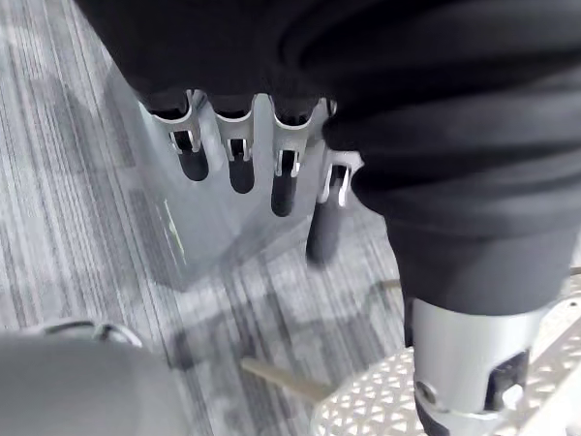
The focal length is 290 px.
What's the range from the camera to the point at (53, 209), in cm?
Roughly 51.6 centimetres.
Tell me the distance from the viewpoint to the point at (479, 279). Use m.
Roughly 0.057 metres.
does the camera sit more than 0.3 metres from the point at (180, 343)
Yes.
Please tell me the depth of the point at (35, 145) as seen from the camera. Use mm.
Roughly 537 millimetres.
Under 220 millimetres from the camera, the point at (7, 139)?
No.
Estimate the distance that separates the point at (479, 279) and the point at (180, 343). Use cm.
Roughly 55.4 centimetres.
